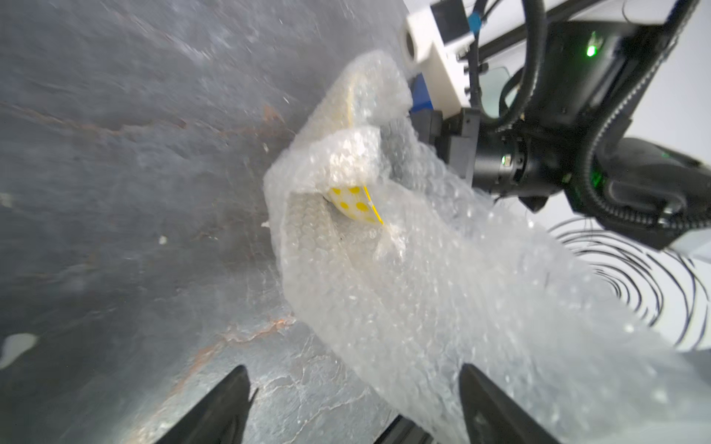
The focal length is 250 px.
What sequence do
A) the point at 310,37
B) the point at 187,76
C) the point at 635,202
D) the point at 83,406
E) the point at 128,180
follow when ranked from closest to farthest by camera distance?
the point at 83,406
the point at 128,180
the point at 187,76
the point at 635,202
the point at 310,37

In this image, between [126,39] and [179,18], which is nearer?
[126,39]

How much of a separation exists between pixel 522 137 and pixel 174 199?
0.842 ft

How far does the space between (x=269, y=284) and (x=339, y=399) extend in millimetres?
112

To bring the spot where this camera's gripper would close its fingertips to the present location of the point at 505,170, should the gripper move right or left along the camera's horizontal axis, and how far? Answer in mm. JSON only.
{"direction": "right", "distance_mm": 126}

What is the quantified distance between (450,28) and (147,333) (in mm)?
270

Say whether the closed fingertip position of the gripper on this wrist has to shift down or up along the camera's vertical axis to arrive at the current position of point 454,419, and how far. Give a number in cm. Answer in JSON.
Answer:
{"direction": "down", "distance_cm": 3.7}

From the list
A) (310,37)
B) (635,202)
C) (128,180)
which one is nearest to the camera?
(128,180)

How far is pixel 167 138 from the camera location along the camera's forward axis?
13.2 centimetres

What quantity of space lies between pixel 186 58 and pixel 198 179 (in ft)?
0.221

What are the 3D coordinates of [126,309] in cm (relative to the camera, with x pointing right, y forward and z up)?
(-10.1, 11.1, -3.6)

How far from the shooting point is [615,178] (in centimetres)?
18.6

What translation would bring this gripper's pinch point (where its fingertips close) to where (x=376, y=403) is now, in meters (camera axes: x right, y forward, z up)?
(0.022, 0.147, -0.113)

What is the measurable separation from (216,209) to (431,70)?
0.195 meters

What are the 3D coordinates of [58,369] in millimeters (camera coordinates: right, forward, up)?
(-111, 93, -51)

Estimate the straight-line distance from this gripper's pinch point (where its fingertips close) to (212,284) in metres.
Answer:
0.093

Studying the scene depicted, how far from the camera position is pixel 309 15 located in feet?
0.802

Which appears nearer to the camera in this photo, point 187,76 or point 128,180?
point 128,180

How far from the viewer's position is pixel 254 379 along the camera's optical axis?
0.151 metres

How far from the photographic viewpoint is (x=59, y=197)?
99mm

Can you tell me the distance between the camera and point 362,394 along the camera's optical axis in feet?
0.746

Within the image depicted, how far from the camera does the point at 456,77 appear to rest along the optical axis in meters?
0.197

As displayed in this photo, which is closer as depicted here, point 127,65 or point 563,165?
point 127,65

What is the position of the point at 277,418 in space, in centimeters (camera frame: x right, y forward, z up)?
(-4.8, 15.9, -11.7)

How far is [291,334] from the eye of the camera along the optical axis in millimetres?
176

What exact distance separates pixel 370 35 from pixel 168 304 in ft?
1.250

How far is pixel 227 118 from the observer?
161 mm
